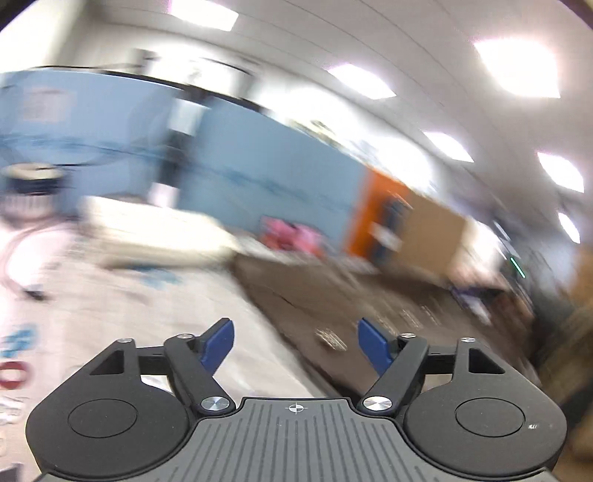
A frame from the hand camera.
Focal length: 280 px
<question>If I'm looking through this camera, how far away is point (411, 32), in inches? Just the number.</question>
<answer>67.0</answer>
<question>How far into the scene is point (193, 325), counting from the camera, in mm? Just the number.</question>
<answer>223</answer>
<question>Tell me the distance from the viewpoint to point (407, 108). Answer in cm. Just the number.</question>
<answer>338.4</answer>
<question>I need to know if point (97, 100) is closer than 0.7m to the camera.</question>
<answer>yes</answer>
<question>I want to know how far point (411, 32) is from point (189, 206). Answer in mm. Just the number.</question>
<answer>2551</answer>
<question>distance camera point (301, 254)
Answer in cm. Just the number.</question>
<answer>58.6</answer>
